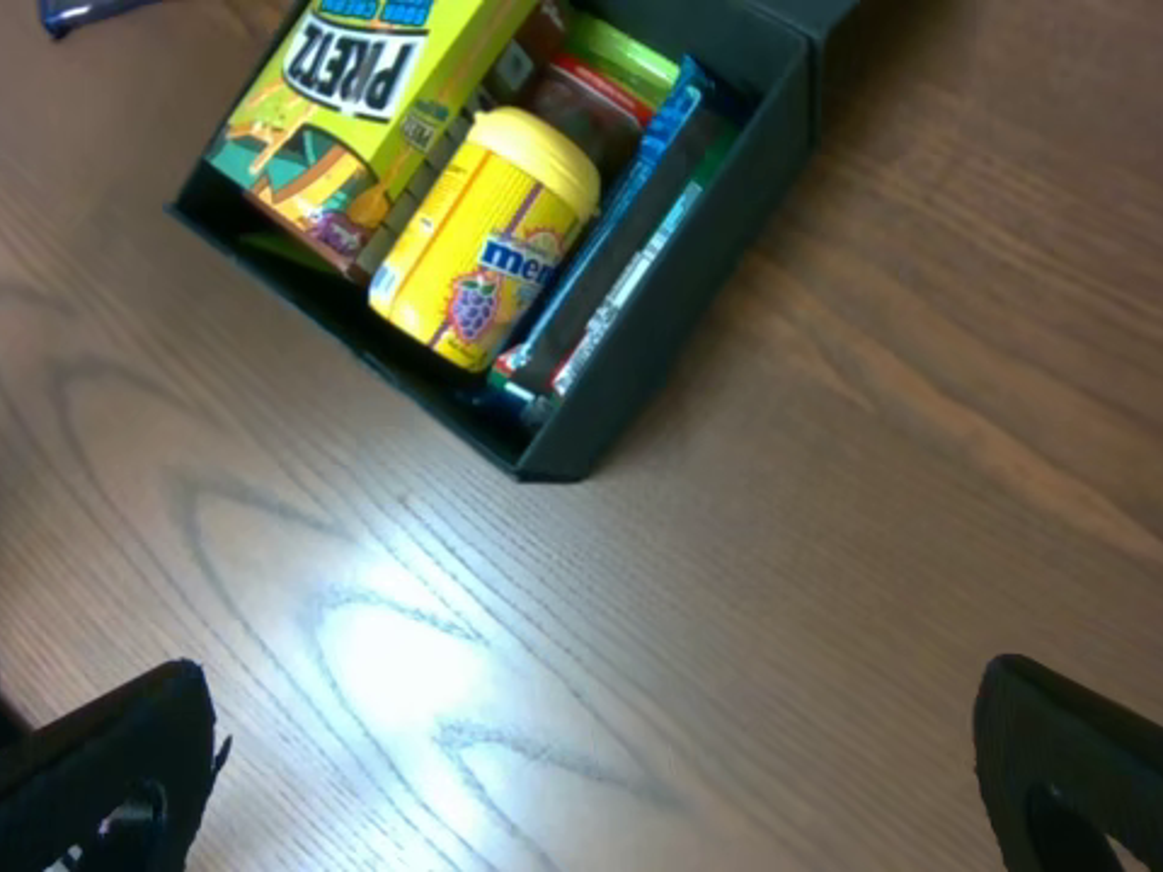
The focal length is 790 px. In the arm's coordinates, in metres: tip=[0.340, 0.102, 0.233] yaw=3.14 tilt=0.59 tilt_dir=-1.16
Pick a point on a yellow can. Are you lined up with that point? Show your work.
Yellow can: at (478, 253)
Where the gripper would land: (736, 575)
Error right in the image ≈ -0.085 m
Error up in the image ≈ 0.120 m
Image right, in the arm's axes = (cos(yaw), sin(yaw)) = (cos(3.14), sin(3.14)) = (-1.000, 0.002)
Image up, in the arm's axes = (-sin(yaw), cos(yaw)) = (-0.002, -1.000)
Move = error right × image right + error up × image up = -0.085 × (-1.000, 0.002) + 0.120 × (-0.002, -1.000) = (0.085, -0.120) m
New position = tip + move = (0.340, 0.102) + (0.085, -0.120) = (0.425, -0.018) m
Length of the move = √(0.085² + (-0.120)²) = 0.147 m
Lined up (within 0.02 m)? 0.147 ≥ 0.02, so no
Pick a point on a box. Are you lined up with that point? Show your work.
Box: at (759, 39)
Where the gripper would land: (736, 575)
Error right in the image ≈ 0.017 m
Error up in the image ≈ 0.194 m
Image right, in the arm's axes = (cos(yaw), sin(yaw)) = (cos(3.14), sin(3.14)) = (-1.000, 0.002)
Image up, in the arm's axes = (-sin(yaw), cos(yaw)) = (-0.002, -1.000)
Move = error right × image right + error up × image up = 0.017 × (-1.000, 0.002) + 0.194 × (-0.002, -1.000) = (-0.017, -0.194) m
New position = tip + move = (0.340, 0.102) + (-0.017, -0.194) = (0.323, -0.092) m
Length of the move = √((-0.017)² + (-0.194)²) = 0.195 m
Lined up (within 0.02 m)? 0.195 ≥ 0.02, so no
